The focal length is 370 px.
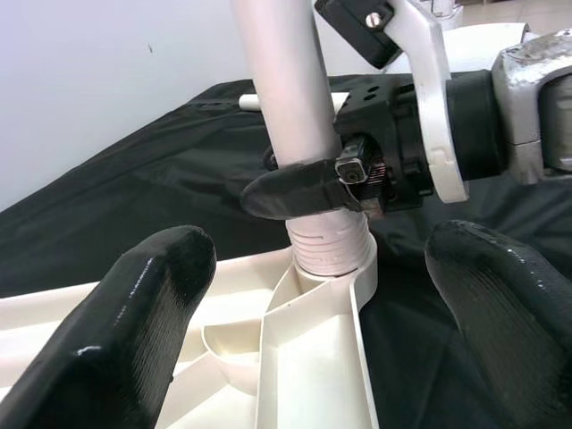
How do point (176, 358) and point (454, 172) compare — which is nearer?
point (176, 358)

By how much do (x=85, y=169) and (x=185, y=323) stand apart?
0.460 m

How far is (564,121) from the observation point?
119 millimetres

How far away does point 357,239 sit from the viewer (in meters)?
0.200

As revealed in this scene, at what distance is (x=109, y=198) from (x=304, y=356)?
30.8 centimetres

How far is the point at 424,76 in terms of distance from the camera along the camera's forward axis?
0.430 ft

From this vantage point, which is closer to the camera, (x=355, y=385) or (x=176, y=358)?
(x=176, y=358)

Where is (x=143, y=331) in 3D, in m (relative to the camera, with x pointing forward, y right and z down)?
(0.061, -0.025, 0.019)

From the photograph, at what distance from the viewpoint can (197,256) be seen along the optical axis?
0.088 meters

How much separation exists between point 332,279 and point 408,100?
4.10 inches

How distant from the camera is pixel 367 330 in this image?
203mm

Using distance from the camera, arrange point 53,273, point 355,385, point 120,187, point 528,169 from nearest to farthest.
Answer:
point 528,169 < point 355,385 < point 53,273 < point 120,187

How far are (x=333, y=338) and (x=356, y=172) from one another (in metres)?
0.097

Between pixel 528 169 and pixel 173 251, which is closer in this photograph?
pixel 173 251

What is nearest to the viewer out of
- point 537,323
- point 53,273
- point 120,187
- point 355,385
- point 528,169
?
point 537,323

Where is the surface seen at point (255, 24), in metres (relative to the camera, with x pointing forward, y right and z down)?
(0.155, -0.015, -0.087)

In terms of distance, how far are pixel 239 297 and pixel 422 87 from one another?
0.520ft

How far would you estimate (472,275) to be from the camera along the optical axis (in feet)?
0.257

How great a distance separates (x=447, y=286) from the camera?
0.296 ft

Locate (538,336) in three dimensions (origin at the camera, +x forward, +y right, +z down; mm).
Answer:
(60, 43, 20)

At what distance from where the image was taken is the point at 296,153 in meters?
0.177

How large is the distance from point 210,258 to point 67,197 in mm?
411

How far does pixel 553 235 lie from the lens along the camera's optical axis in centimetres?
22.8
